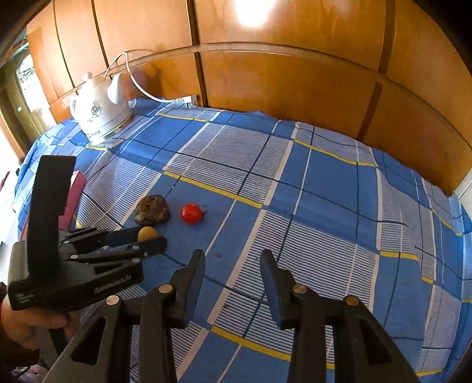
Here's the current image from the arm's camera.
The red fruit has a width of 1.0 in.
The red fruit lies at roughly 8.4 in from the camera.
